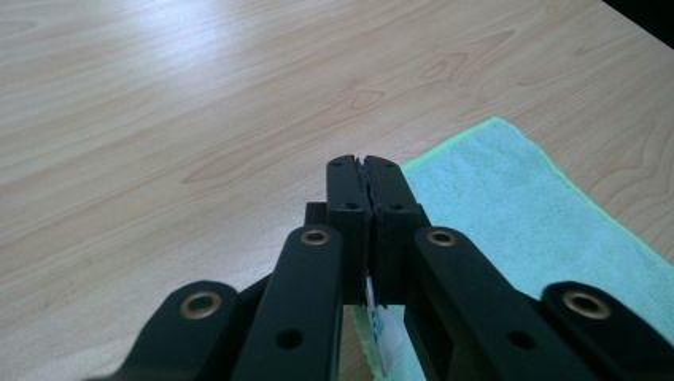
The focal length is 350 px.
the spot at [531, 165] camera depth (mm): 252
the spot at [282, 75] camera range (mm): 255
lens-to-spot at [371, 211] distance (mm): 92
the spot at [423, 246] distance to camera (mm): 75
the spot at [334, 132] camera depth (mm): 238
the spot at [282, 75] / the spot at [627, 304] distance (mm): 272
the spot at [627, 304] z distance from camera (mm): 211
